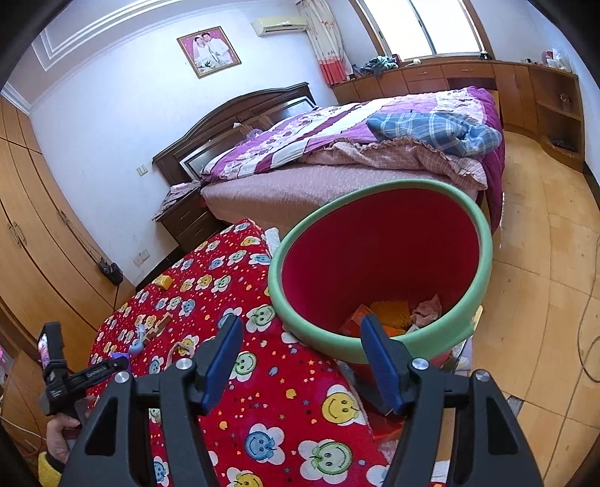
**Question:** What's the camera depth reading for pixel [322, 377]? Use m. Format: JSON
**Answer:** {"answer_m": 0.17}

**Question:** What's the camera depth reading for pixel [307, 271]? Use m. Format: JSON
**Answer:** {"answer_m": 0.32}

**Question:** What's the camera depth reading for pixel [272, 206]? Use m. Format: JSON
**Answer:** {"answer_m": 0.96}

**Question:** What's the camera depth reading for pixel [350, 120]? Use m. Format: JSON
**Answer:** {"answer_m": 1.23}

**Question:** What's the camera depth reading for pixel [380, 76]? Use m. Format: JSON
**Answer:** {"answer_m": 2.06}

